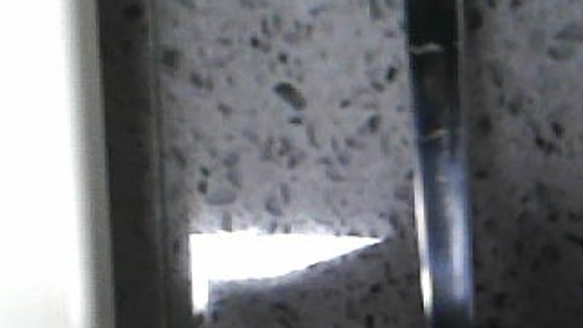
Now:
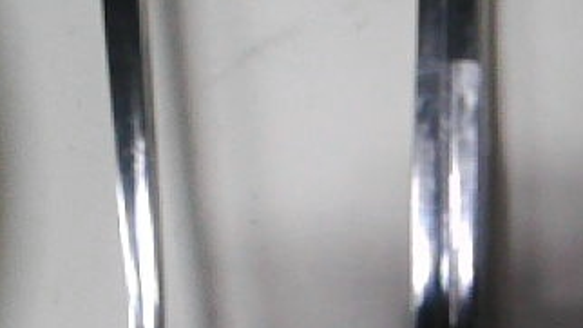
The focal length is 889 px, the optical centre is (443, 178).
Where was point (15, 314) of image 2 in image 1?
out of view
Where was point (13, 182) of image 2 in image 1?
out of view
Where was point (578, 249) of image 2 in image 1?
out of view
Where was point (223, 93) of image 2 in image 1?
out of view
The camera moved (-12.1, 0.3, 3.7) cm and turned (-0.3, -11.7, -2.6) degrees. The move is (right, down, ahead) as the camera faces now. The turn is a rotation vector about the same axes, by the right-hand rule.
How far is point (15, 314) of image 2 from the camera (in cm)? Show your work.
Match in image 1: out of view, so can't triangulate
Estimated depth ≈ 15.3 cm
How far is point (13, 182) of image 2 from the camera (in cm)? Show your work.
Match in image 1: out of view, so can't triangulate
Estimated depth ≈ 14.9 cm
